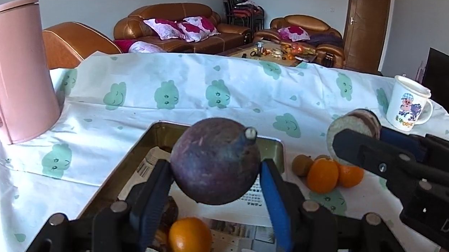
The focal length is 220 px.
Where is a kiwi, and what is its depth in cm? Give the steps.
Position in the image: (302, 164)
Edges: (295, 175), (306, 155)
Span in pixels = sqrt((306 - 295)**2 + (175 - 155)**2) = 23 px
Real span ~ 2.6 cm
Depth = focal length * real span / span in pixels = 220 * 2.6 / 23 = 24.9 cm
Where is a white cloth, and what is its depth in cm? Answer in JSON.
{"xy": [221, 93], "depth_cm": 39.9}
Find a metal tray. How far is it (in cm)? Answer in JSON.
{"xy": [163, 130], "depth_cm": 25.6}
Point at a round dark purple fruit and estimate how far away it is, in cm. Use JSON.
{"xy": [214, 161], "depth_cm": 10.0}
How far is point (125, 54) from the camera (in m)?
0.419
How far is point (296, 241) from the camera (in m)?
0.063
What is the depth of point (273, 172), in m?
0.102
